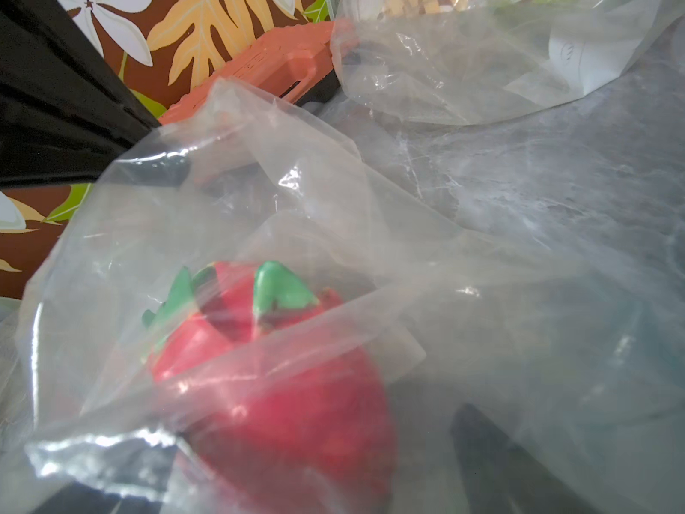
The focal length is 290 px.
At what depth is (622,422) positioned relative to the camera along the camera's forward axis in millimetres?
133

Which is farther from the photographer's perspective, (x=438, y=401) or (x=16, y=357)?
(x=16, y=357)

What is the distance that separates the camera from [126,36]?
13.36 inches

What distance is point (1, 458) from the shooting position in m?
0.202

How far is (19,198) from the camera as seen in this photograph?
0.318 m

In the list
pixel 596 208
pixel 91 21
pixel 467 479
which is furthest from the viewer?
pixel 91 21

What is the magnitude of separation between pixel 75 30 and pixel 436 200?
214 millimetres

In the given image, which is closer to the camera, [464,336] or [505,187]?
[464,336]

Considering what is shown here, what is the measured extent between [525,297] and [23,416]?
0.393 meters

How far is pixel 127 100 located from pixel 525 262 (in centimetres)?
21.1

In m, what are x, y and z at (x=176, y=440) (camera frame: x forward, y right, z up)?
(0.090, -0.055, -0.056)

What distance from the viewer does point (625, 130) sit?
0.712 ft

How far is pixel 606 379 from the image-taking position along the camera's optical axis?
14.3 cm

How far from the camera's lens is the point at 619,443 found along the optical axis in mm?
130

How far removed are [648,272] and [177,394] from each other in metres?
0.227

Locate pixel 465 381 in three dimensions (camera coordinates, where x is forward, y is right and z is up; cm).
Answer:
(15.6, 6.2, -6.0)

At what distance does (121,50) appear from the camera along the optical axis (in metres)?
0.340

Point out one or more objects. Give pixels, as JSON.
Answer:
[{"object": "fruit", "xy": [282, 400]}]
